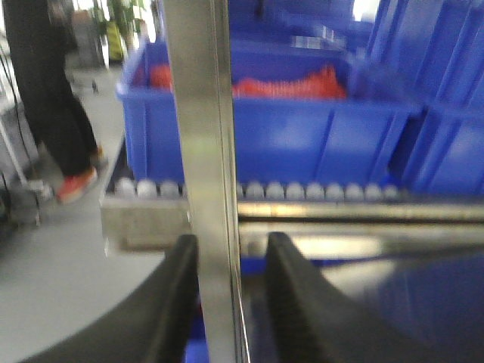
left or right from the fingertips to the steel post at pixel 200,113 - left
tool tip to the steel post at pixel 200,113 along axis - 31.7 cm
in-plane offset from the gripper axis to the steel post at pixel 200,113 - 3.3 cm to the left, 3.1 cm down
